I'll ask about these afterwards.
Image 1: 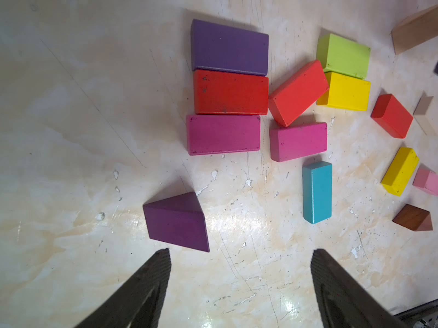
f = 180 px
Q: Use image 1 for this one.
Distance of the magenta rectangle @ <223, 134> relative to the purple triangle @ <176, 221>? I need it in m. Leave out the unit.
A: 0.070
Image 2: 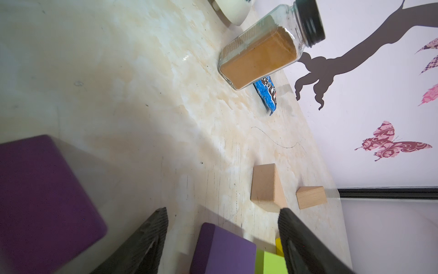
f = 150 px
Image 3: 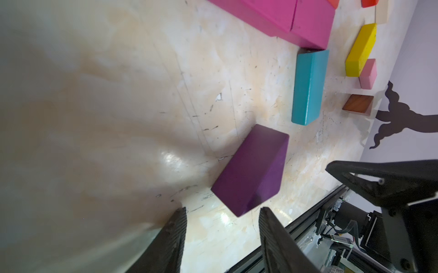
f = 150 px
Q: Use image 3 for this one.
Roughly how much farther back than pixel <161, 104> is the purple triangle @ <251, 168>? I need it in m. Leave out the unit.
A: 0.027
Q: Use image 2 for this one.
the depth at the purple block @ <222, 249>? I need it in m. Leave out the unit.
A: 0.114
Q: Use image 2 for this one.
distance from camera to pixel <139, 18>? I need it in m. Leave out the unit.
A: 0.118
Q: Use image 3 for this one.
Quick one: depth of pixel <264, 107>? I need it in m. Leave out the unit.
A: 0.123
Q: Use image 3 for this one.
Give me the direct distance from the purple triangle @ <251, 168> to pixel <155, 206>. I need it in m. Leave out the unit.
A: 0.061
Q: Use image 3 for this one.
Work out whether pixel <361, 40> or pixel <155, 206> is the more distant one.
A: pixel <361, 40>
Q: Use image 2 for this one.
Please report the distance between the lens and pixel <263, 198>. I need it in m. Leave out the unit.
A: 0.168
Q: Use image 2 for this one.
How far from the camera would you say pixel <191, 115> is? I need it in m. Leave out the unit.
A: 0.138
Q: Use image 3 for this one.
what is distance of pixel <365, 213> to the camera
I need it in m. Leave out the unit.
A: 0.356
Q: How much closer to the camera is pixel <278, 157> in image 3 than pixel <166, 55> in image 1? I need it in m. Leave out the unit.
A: 0.039
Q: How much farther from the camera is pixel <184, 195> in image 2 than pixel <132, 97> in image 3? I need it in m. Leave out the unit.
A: 0.051
